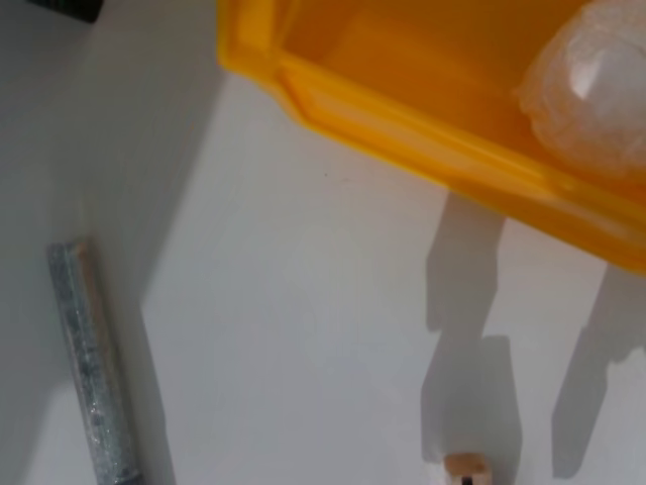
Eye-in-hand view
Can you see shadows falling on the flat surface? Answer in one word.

Yes

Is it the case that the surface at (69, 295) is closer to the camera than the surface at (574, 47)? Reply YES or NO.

NO

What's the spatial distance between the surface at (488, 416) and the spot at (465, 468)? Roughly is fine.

Estimated: 2 cm.

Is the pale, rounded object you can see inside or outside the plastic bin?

Inside the bin

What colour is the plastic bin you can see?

The plastic bin is yellow-orange.

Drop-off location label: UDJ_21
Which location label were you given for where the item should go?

UDJ_21

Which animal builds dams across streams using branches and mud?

The beaver

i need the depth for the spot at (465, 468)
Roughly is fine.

The spot at (465, 468) sits about 19 cm away.

